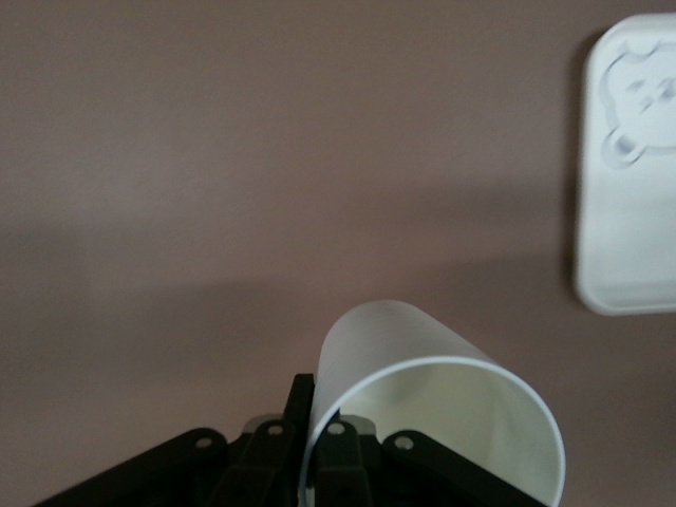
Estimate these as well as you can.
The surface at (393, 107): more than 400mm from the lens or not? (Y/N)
N
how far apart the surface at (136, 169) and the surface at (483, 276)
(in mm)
284
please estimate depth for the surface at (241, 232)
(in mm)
320
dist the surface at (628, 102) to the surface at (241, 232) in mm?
315
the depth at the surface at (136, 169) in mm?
309
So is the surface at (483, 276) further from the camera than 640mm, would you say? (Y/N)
N
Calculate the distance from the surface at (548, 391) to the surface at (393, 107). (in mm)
271
